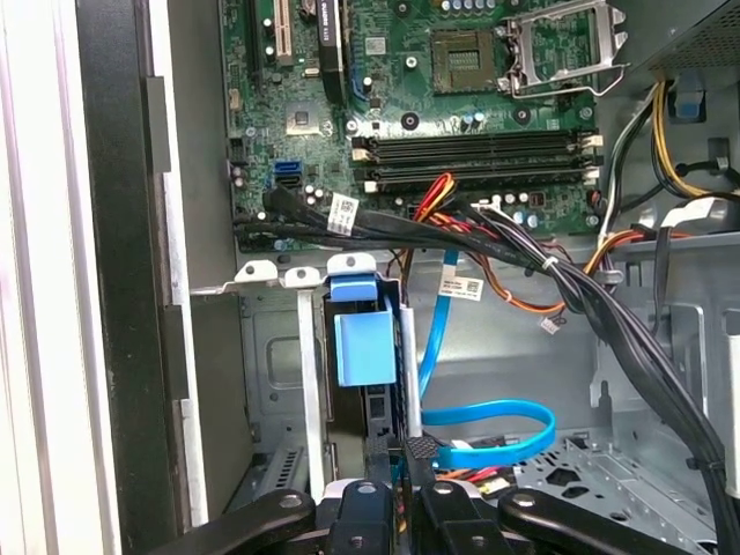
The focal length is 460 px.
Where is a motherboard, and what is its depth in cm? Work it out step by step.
Pixel: (361, 98)
Endpoints: (227, 117), (593, 117)
Apparent size = 593 - 227 = 366 px
Physical size ≈ 24.2 cm
Distance from the camera = focal length · physical size / apparent size = 460 · 24.2 / 366 = 30.4 cm
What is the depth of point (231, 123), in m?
0.299
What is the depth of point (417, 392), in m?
0.178
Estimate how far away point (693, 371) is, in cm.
22.9
